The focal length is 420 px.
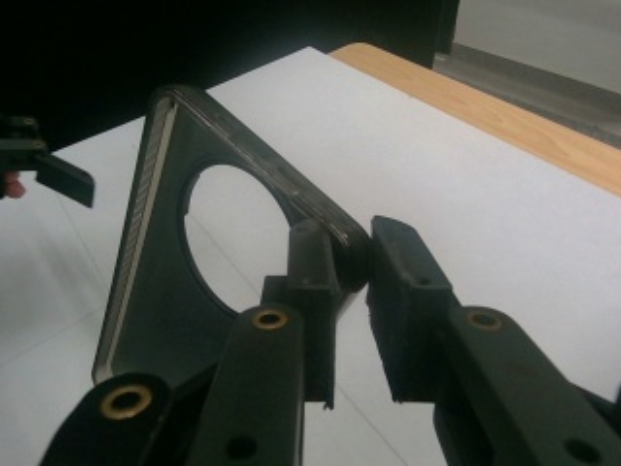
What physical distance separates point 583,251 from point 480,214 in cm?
8.3

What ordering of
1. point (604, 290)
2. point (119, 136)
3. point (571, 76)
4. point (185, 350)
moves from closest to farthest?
point (185, 350), point (604, 290), point (119, 136), point (571, 76)

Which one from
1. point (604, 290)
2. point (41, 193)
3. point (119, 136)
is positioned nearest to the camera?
point (604, 290)

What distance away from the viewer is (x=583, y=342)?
0.930 feet

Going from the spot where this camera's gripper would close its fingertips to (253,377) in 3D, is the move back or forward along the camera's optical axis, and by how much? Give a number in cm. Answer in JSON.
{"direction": "back", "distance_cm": 5.5}

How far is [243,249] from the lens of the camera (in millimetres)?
364

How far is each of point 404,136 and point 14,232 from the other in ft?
1.313

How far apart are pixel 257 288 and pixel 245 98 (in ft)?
0.961

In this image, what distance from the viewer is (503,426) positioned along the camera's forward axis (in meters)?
0.051

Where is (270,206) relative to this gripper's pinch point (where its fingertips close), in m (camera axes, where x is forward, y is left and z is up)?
(0.285, 0.046, 0.031)

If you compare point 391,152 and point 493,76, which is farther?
point 493,76

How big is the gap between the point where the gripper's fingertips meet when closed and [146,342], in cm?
10.0

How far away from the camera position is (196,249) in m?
0.369

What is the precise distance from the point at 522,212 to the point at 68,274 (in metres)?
0.396

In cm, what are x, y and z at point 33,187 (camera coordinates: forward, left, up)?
(44.1, 29.2, 4.8)

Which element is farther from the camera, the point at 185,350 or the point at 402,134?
the point at 402,134

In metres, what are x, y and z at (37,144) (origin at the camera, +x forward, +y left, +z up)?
(0.270, 0.176, 0.057)

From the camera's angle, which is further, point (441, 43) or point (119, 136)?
point (441, 43)

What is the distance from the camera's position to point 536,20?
1.526 m

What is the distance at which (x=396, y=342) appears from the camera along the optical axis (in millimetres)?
79

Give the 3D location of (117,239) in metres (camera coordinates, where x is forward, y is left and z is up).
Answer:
(0.383, 0.176, -0.006)

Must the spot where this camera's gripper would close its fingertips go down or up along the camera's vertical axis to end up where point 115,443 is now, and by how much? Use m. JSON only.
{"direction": "down", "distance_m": 0.018}

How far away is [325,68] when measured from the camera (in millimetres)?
567

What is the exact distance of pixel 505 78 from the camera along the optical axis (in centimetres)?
171.0

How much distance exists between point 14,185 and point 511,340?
32.1cm

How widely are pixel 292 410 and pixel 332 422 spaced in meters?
0.230

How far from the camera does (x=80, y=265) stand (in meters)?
0.365
